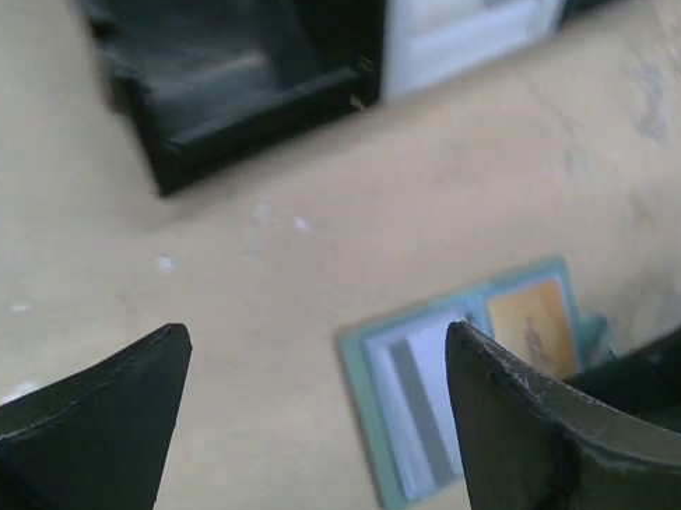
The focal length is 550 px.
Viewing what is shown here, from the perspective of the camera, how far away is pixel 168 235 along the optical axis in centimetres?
26.4

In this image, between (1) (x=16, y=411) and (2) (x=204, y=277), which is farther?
(2) (x=204, y=277)

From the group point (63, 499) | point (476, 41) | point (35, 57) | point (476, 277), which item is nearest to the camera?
point (63, 499)

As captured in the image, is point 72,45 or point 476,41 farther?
point 476,41

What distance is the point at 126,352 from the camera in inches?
4.59

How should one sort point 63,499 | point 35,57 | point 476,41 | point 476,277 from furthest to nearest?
point 476,277 → point 476,41 → point 35,57 → point 63,499

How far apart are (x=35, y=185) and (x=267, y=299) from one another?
120 mm

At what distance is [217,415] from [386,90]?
7.15 inches

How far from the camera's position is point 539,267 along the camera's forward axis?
0.341 m

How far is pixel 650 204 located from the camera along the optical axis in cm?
37.7

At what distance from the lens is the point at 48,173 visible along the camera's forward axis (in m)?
0.246

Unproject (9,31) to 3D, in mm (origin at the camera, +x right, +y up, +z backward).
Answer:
(-150, 101, -243)

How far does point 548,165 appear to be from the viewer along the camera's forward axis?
0.347 metres

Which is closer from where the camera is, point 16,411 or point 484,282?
point 16,411

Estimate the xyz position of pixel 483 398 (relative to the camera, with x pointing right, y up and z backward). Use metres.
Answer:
(0.029, -0.029, -0.110)

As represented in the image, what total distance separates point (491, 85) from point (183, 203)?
0.199 m

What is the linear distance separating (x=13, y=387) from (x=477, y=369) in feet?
0.706

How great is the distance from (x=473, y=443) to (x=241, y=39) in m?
0.235

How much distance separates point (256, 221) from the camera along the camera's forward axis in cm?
28.0

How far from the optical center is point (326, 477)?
28.8 cm

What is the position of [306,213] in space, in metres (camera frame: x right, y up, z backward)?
(-0.018, 0.022, -0.289)

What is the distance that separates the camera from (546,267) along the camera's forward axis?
1.125ft

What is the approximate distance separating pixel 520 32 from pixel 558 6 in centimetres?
2.7
